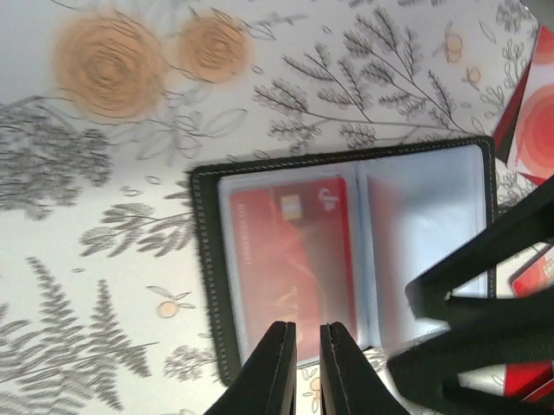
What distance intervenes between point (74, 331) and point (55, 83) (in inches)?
4.03

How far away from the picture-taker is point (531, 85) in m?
0.195

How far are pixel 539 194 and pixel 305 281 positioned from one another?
0.103 meters

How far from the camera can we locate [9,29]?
145 millimetres

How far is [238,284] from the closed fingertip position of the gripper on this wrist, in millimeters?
80

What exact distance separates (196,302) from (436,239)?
0.127 metres

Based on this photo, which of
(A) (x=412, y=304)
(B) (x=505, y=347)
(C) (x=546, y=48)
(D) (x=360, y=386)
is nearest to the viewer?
(D) (x=360, y=386)

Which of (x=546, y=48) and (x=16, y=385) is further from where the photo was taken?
(x=546, y=48)

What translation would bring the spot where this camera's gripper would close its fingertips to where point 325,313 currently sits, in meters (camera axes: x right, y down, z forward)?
(0.016, 0.018, 0.088)

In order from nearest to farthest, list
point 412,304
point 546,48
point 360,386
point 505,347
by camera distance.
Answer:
point 360,386 < point 505,347 < point 412,304 < point 546,48

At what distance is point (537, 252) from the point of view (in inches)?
8.31

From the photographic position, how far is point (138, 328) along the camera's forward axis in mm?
171

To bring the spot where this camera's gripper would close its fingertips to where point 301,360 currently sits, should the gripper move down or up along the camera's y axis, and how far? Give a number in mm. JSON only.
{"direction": "down", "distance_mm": 43}

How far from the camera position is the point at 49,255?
0.159m

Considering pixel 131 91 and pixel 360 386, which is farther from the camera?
pixel 131 91

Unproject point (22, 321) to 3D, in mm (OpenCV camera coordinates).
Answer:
(-104, 47, 161)

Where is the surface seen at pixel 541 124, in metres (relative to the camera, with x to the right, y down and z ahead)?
(0.149, -0.047, 0.200)

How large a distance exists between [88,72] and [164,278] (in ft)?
0.297

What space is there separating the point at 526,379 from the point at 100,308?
24.8cm

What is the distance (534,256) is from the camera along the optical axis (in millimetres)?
211

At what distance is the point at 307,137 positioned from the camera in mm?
174

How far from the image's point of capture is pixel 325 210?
17.7cm

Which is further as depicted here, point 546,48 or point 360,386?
point 546,48

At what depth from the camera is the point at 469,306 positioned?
136 mm

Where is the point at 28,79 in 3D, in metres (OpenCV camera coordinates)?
(-0.095, -0.049, 0.148)

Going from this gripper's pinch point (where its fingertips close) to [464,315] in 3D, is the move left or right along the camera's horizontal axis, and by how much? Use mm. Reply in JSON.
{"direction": "right", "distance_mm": 63}

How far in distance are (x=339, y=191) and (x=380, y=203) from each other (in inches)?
0.92
